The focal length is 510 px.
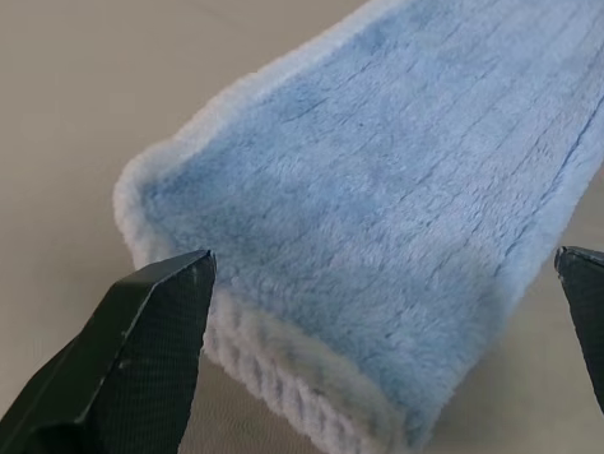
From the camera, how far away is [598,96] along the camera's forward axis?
179mm

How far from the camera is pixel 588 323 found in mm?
90

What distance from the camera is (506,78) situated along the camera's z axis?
181 millimetres

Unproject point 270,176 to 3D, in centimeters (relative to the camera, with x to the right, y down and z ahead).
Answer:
(-0.8, -1.4, 14.1)

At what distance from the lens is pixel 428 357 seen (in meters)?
0.11

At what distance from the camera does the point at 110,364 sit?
0.211ft

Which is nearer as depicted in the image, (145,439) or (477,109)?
(145,439)

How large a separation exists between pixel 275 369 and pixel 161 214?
2.00 inches

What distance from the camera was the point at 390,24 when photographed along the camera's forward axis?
190 mm

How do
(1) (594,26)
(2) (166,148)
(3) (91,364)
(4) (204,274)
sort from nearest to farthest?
(3) (91,364)
(4) (204,274)
(2) (166,148)
(1) (594,26)

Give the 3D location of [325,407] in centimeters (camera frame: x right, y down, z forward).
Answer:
(0.5, 3.8, 10.6)

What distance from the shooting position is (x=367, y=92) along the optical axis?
0.552 ft

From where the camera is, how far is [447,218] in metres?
0.14

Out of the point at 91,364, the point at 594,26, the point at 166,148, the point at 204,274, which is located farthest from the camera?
the point at 594,26

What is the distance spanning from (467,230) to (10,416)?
11.1 cm

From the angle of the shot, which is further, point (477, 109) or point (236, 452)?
point (477, 109)

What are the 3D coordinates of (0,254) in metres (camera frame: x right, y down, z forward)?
(-0.083, 0.008, 0.144)

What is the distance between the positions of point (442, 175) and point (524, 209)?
26 mm

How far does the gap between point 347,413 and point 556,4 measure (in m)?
0.20

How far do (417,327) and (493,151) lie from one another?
0.239ft

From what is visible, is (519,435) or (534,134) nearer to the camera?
(519,435)

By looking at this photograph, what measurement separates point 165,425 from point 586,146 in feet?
0.52

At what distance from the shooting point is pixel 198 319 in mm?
95
